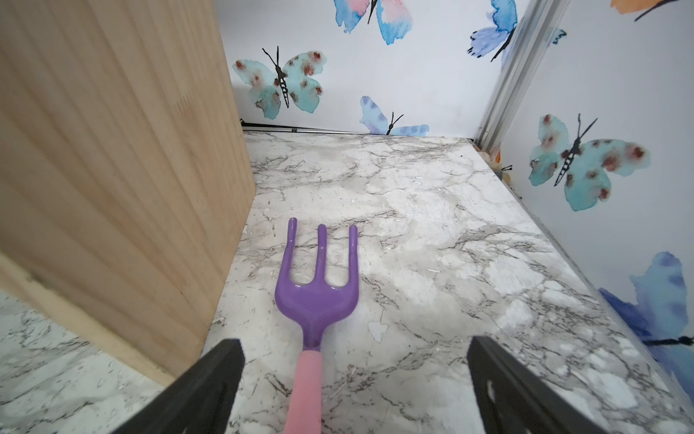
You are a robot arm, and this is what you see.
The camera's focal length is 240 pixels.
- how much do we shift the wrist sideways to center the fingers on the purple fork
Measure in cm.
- left by 3.1 centimetres
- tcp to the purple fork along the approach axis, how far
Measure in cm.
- 7.9 centimetres
